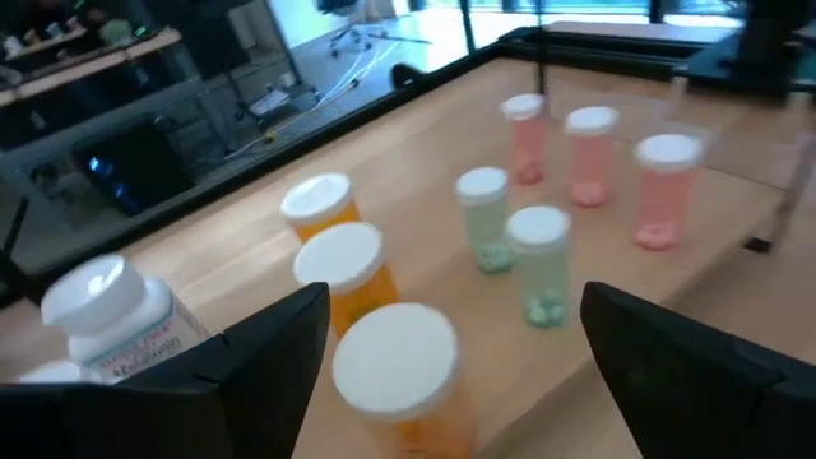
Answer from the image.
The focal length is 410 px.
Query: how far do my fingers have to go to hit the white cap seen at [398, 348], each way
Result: left 0.015 meters, down 0.031 meters and forward 0.025 meters
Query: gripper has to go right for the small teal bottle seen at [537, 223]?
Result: yes
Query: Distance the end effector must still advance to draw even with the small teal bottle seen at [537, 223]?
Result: 0.079 meters
